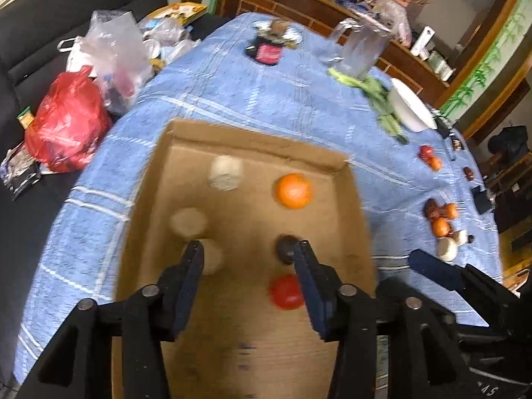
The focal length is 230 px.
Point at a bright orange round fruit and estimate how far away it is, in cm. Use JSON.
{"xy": [292, 189], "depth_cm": 21.6}
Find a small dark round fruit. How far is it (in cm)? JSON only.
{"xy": [284, 245], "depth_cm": 19.2}
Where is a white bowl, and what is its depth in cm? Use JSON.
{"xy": [411, 110], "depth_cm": 36.2}
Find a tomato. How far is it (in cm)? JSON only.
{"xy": [284, 290], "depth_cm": 16.3}
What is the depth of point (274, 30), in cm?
32.4
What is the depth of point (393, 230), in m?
0.26
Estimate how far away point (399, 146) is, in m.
0.35
